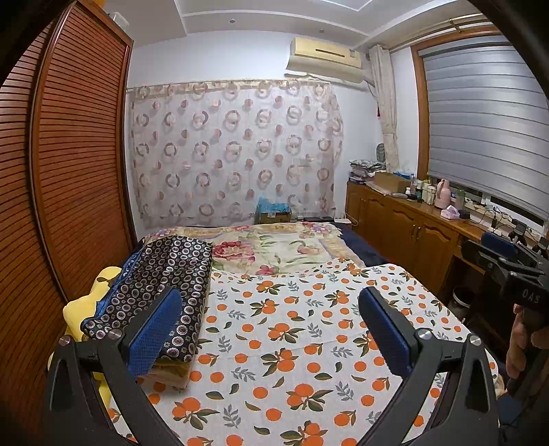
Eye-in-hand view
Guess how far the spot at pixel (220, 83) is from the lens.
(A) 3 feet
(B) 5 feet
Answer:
(B) 5 feet
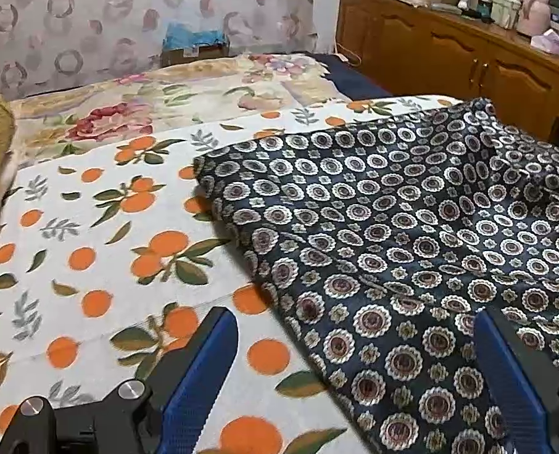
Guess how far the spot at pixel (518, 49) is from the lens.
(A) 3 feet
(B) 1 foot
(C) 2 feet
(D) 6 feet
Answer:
(A) 3 feet
